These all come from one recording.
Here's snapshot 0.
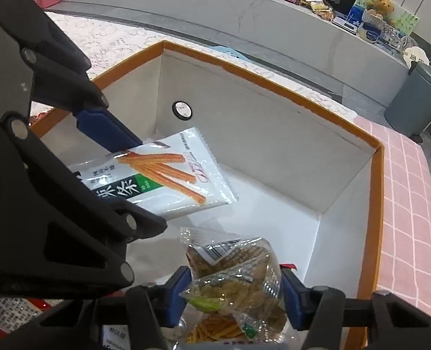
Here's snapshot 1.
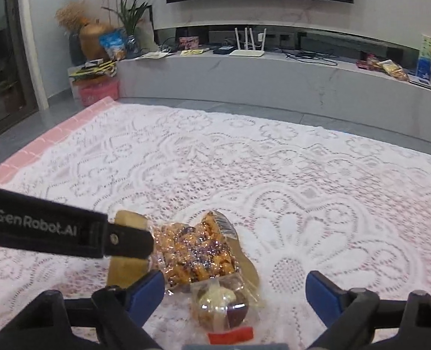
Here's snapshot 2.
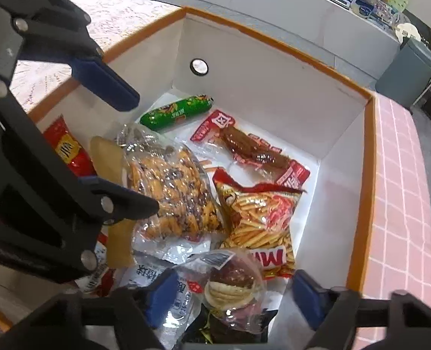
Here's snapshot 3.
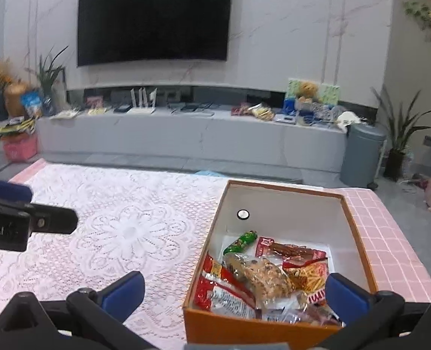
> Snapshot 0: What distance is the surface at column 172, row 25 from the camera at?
roughly 151.1 centimeters
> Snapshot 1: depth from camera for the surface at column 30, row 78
roughly 209.3 centimeters
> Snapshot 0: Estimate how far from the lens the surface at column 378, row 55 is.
roughly 124.7 centimeters
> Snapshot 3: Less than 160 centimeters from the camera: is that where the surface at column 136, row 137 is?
no
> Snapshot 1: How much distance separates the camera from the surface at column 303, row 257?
roughly 21.8 centimeters
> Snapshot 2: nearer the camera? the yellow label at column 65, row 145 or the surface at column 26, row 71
the yellow label at column 65, row 145
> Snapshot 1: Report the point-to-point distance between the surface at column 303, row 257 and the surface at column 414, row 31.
roughly 170.1 centimeters
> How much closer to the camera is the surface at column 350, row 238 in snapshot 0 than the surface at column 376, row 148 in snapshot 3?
135.5 centimeters
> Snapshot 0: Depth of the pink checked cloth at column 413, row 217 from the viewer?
roughly 32.4 centimeters
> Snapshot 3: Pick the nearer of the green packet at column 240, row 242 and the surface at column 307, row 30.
the green packet at column 240, row 242
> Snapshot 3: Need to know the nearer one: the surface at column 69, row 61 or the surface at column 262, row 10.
the surface at column 262, row 10
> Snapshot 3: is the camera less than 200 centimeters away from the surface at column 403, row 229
yes
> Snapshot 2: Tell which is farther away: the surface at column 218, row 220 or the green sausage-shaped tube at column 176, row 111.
the green sausage-shaped tube at column 176, row 111
